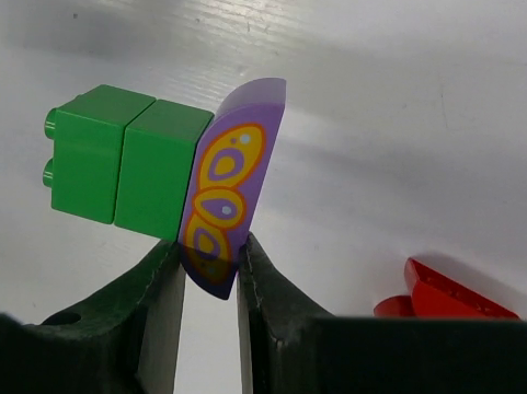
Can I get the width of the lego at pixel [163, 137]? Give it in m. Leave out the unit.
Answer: 0.018
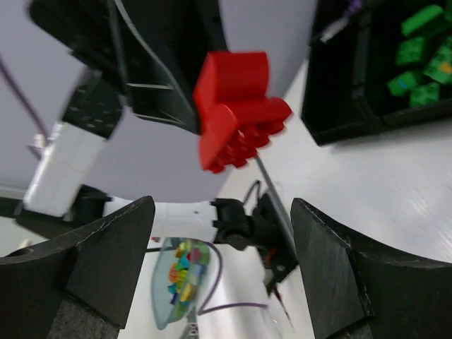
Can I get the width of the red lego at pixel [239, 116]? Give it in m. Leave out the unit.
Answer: 0.047
